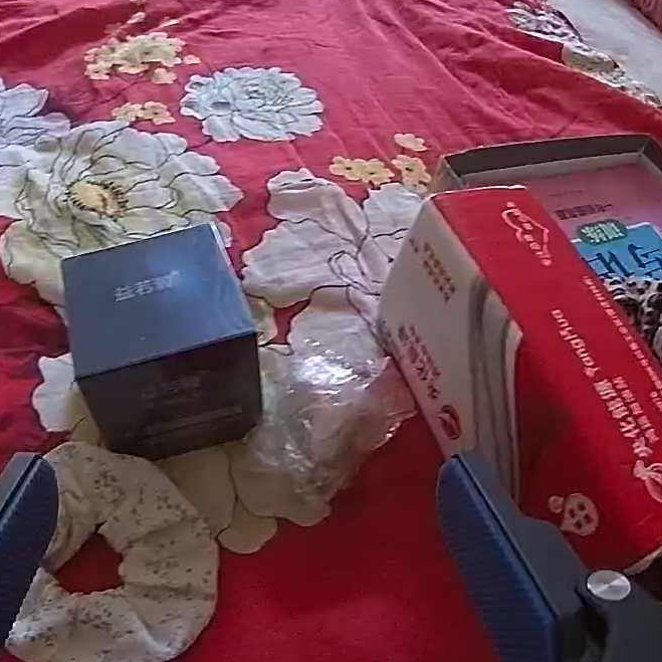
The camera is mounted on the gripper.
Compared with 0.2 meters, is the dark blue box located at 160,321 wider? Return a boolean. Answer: false
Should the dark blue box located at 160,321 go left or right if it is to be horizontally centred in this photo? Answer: right
